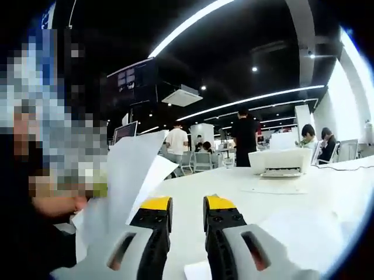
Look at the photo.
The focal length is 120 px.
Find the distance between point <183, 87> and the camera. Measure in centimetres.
Maybe 309.3 centimetres.
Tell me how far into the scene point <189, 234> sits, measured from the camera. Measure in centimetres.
Its depth is about 20.6 centimetres.
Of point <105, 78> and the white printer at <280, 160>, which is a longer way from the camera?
Farther: point <105, 78>
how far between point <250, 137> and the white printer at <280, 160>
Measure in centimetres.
roughly 142.6 centimetres
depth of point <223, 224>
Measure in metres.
Approximately 0.063 metres.
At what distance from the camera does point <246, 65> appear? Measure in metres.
Maybe 2.368 metres.
